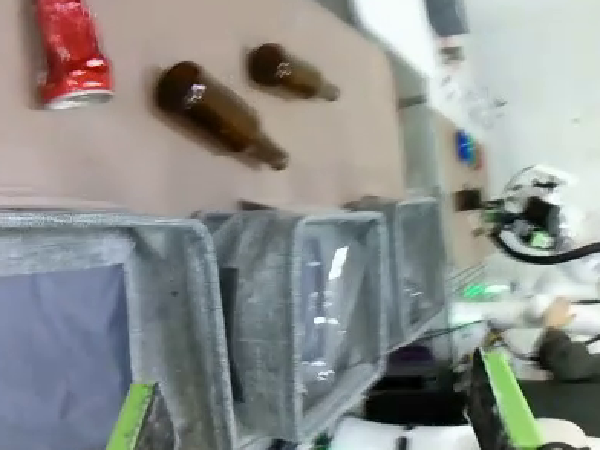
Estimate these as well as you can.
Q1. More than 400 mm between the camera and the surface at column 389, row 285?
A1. yep

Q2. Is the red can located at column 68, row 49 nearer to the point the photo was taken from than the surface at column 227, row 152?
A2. yep

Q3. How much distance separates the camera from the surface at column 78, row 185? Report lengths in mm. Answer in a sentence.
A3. The estimated depth of the surface at column 78, row 185 from the camera is 412 mm.

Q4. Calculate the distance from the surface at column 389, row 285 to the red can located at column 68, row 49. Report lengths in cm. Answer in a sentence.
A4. The real-world distance between the surface at column 389, row 285 and the red can located at column 68, row 49 is approximately 58 cm.

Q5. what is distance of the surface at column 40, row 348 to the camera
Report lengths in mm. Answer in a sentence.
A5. Looking through the camera, the surface at column 40, row 348 is about 360 mm away.

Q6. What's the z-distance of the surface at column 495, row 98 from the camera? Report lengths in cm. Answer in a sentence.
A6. The range from the camera to the surface at column 495, row 98 is 350 cm.

